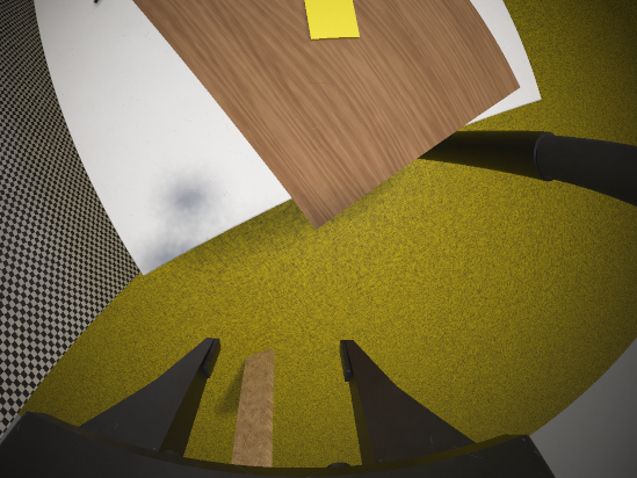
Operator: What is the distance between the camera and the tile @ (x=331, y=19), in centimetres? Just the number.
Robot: 30.1
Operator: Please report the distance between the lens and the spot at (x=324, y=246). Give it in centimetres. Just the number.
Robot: 137.6
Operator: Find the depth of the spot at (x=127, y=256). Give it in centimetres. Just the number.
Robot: 48.7
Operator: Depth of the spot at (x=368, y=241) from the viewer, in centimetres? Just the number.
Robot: 139.4
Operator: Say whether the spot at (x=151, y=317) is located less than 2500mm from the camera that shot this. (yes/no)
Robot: yes
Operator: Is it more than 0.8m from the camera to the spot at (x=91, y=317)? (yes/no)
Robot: no
